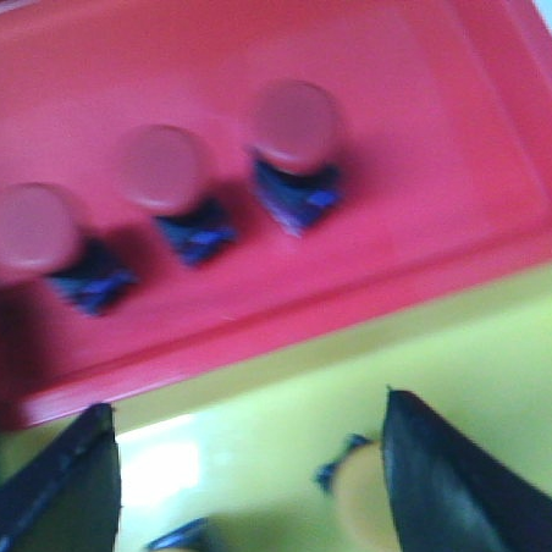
fingertip-to-red tray at pixel (483, 167) lateral offset (cm):
right by 13
the yellow tray at pixel (525, 359) distance along gripper axis (cm):
16
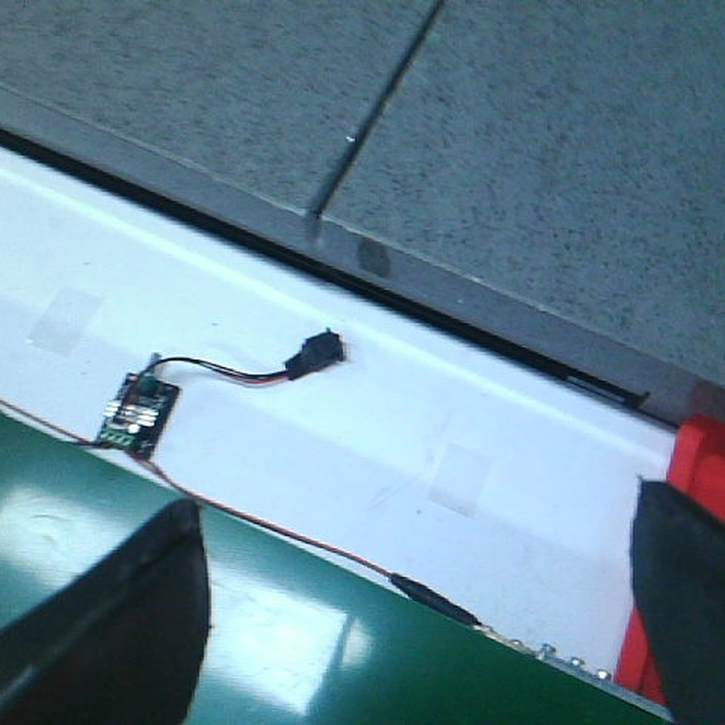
fingertip-to-long green conveyor belt lateral offset (cm):
left by 5
the long green conveyor belt distance along gripper axis (cm):
19
